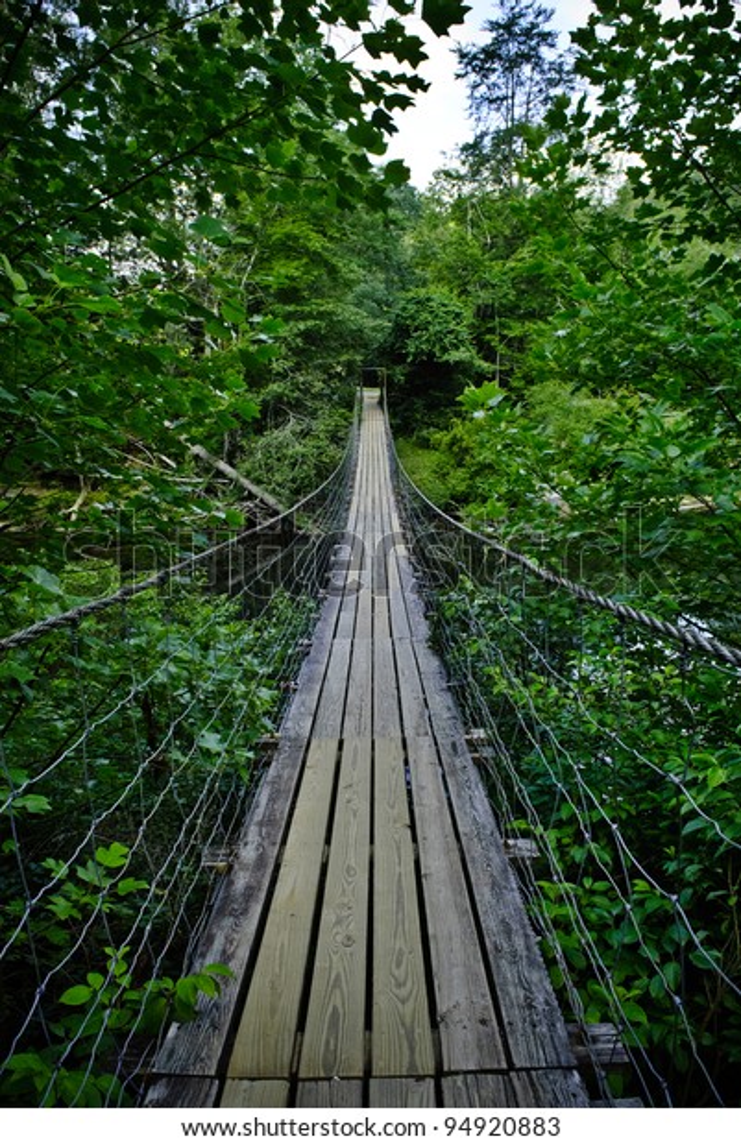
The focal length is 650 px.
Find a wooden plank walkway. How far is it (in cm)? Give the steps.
Position in the image: (370, 879)
Edge pixels: (370, 1101), (376, 392)
Size in pixels = sqrt((376 - 370)^2 + (1101 - 392)^2) = 709 px
True size ≈ 207.4 cm
Distance from the camera = focal length * true size / size in pixels = 650 * 207.4 / 709 = 190.1 cm
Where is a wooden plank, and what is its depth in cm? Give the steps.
Position in the image: (498, 894)
Edge pixels: (420, 643), (546, 1064)
Size in pixels = sqrt((546 - 420)^2 + (1064 - 643)^2) = 439 px
True size ≈ 125.4 cm
Distance from the camera = focal length * true size / size in pixels = 650 * 125.4 / 439 = 185.7 cm
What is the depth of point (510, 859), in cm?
215.2
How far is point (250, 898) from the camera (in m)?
1.951
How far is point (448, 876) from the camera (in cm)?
205.7
